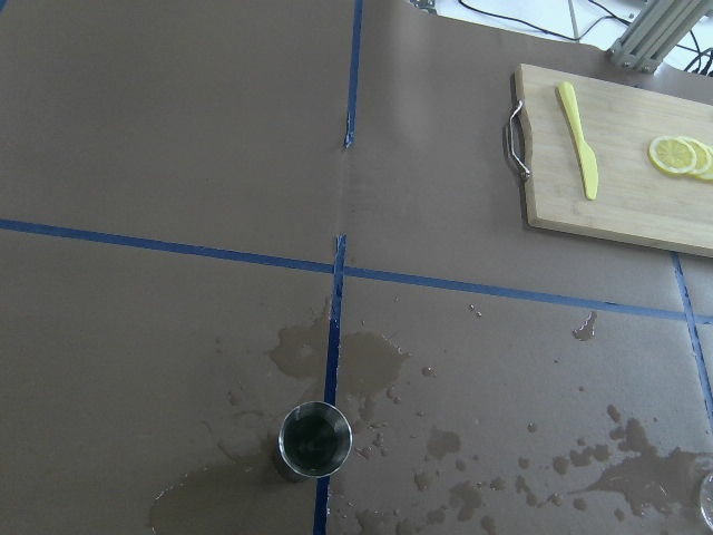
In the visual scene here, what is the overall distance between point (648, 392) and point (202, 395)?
0.44 metres

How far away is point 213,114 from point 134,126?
0.08m

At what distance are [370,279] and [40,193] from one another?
1.071 ft

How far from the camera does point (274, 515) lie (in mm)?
417

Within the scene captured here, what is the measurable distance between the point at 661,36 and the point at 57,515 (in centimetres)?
85.3

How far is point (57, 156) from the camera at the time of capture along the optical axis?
511 mm

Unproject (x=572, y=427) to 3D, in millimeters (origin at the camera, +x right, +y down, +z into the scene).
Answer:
(207, 151, 499)

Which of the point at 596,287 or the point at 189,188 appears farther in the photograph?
the point at 596,287

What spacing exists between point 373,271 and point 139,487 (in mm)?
280

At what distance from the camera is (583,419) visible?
0.50 meters

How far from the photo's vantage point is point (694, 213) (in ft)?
2.05

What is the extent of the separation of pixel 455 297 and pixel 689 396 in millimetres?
266

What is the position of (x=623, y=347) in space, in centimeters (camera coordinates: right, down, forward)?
(28.1, 8.1, 54.7)

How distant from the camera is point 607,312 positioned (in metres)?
0.56

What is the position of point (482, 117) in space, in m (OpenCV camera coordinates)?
(0.156, -0.190, 0.644)

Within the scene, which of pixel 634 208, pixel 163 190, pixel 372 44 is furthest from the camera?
pixel 372 44

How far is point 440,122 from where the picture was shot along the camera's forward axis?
62.8 centimetres

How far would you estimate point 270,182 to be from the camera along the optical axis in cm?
54.6

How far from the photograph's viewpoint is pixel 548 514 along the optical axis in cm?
46.0

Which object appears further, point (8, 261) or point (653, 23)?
point (653, 23)

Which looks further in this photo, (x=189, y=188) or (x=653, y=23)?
(x=653, y=23)

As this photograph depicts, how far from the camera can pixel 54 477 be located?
1.307 ft

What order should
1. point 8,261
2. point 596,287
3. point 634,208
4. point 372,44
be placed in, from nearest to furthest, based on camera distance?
point 8,261, point 596,287, point 634,208, point 372,44
